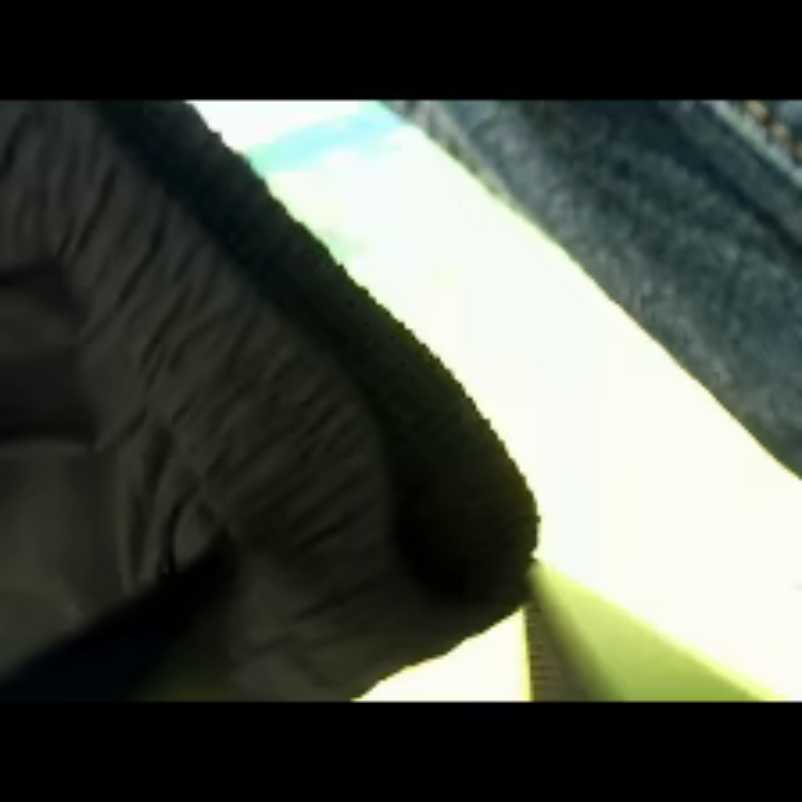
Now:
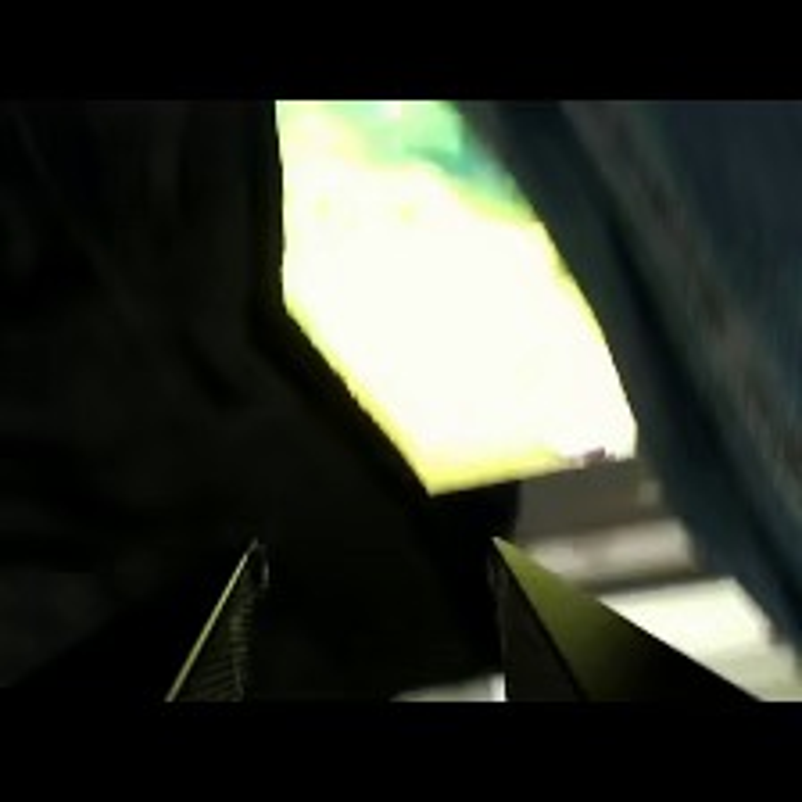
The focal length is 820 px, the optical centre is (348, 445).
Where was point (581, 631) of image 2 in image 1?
on the gripper
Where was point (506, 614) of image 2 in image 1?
on the gripper
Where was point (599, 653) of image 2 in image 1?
on the gripper
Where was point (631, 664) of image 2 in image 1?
on the gripper
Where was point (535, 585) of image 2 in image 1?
on the gripper
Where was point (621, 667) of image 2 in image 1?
on the gripper
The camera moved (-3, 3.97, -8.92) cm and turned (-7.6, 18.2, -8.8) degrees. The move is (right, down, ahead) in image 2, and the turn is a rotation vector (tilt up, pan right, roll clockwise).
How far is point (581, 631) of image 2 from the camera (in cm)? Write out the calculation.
Match in image 1: it moves with the camera, so can't triangulate
Depth by eye: about 12.2 cm
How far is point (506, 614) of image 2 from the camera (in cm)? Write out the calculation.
Match in image 1: it moves with the camera, so can't triangulate
Depth by eye: about 15.1 cm
